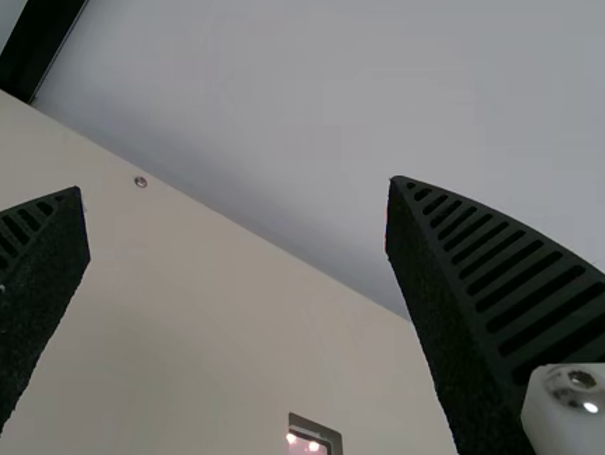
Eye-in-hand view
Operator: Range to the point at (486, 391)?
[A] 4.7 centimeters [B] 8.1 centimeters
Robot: [B]
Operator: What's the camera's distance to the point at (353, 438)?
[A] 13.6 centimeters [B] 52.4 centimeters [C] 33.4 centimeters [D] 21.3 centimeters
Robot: [B]
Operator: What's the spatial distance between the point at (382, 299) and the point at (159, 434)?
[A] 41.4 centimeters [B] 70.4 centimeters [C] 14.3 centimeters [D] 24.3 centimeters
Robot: [A]
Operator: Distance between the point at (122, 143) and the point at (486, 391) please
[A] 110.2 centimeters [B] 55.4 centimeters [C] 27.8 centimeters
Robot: [B]
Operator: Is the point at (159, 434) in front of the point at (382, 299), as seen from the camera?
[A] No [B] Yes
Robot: [B]
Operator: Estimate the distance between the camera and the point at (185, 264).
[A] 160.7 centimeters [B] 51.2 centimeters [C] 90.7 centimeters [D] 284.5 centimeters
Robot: [B]
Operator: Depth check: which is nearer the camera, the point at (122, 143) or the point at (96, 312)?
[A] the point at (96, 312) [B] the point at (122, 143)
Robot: [A]
